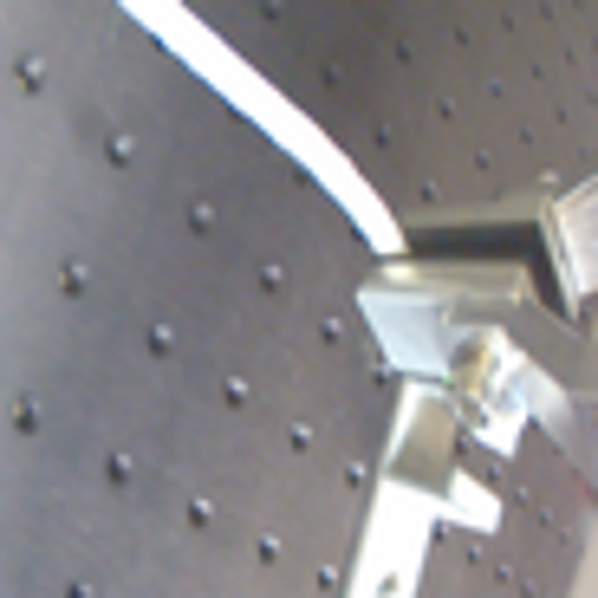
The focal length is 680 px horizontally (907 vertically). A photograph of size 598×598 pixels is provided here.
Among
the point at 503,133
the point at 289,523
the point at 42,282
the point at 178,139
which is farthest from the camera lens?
the point at 503,133

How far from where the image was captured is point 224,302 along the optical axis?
0.165 metres

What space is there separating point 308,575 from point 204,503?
41 mm

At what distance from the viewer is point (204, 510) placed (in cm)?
16.1

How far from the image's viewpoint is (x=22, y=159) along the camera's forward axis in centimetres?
13.0

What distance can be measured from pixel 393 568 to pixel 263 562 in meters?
0.052

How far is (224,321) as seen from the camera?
6.50 inches

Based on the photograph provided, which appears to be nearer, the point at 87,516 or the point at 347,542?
the point at 87,516

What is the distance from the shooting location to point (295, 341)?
0.592 ft

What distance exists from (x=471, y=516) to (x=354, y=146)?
0.090 metres

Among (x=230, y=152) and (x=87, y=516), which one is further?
(x=230, y=152)

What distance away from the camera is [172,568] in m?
0.156

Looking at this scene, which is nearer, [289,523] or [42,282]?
[42,282]

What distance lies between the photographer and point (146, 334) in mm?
151

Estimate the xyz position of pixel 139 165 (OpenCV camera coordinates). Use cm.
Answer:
(-3.6, -2.2, 14.9)

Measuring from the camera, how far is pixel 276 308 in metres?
0.176

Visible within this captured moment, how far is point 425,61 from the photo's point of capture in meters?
0.216

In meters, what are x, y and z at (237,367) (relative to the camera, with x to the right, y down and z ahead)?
(-0.015, 0.013, 0.168)

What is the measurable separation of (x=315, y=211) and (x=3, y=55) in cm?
8.9

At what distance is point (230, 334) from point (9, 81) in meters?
0.070

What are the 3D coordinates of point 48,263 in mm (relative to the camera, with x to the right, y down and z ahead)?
(-52, -6, 135)

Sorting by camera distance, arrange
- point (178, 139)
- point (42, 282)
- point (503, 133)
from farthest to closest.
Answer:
point (503, 133) > point (178, 139) > point (42, 282)

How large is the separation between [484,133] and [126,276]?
146 millimetres
